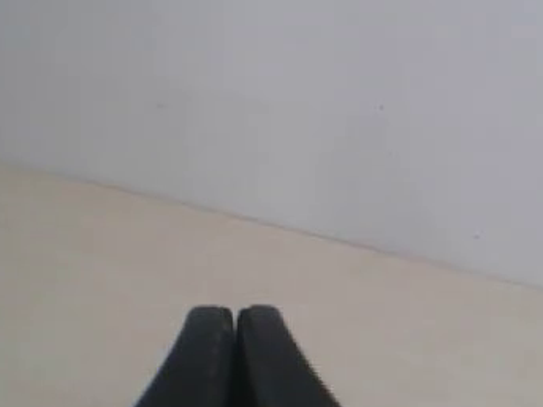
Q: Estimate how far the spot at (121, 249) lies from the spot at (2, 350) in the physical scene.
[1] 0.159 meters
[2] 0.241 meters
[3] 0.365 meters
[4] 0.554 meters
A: 1
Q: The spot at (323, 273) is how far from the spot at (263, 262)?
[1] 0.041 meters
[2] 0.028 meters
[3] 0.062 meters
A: 3
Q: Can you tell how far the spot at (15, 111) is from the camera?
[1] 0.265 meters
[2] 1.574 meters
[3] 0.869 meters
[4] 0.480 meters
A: 3
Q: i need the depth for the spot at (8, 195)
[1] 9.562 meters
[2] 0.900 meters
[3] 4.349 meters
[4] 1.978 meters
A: 2
